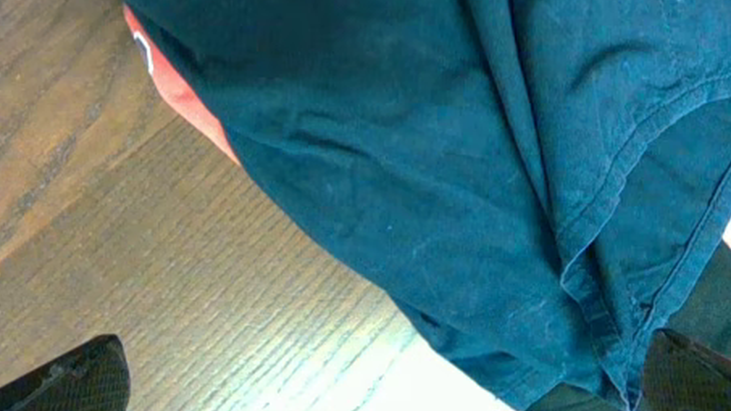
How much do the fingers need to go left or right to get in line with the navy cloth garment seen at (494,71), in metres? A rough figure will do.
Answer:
0.05 metres to the right
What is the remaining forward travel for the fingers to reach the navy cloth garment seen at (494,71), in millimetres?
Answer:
around 144 millimetres
